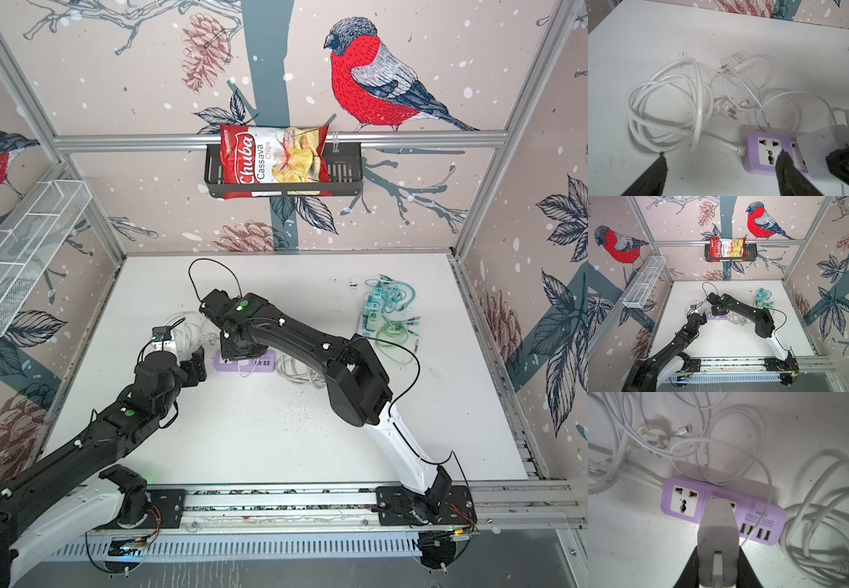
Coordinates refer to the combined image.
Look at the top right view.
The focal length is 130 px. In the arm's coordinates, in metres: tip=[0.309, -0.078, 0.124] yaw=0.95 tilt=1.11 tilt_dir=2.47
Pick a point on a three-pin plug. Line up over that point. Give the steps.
Three-pin plug: pixel (728, 110)
Spot straight below the gripper: (709, 176)
Offset right in the picture: about 0.028 m
Offset up in the picture: about 0.089 m
Picture right, in the arm's axes = (cos(yaw), sin(yaw)) = (cos(0.95), sin(0.95)) = (0.582, 0.813)
Picture up, in the arm's axes = (-sin(yaw), cos(yaw)) = (-0.813, 0.582)
Move = offset right * picture right + offset up * picture up = 0.028 * (0.582, 0.813) + 0.089 * (-0.813, 0.582) = (-0.056, 0.075) m
Target = tip + move = (0.309, -0.078) + (-0.056, 0.075) = (0.253, -0.003) m
Distance to move = sqrt((-0.056)^2 + 0.075^2) = 0.094 m
Lined up before moving (within 0.02 m)? 0.094 >= 0.02, so no
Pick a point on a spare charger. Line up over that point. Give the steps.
Spare charger: pixel (735, 60)
Spot straight below the gripper: (709, 176)
Offset right in the picture: about 0.047 m
Offset up in the picture: about 0.195 m
Picture right, in the arm's axes = (cos(yaw), sin(yaw)) = (cos(0.95), sin(0.95)) = (0.582, 0.813)
Picture up, in the arm's axes = (-sin(yaw), cos(yaw)) = (-0.813, 0.582)
Move = offset right * picture right + offset up * picture up = 0.047 * (0.582, 0.813) + 0.195 * (-0.813, 0.582) = (-0.131, 0.152) m
Target = tip + move = (0.309, -0.078) + (-0.131, 0.152) = (0.178, 0.074) m
Distance to move = sqrt((-0.131)^2 + 0.152^2) = 0.201 m
Lined up before moving (within 0.02 m)? 0.201 >= 0.02, so no
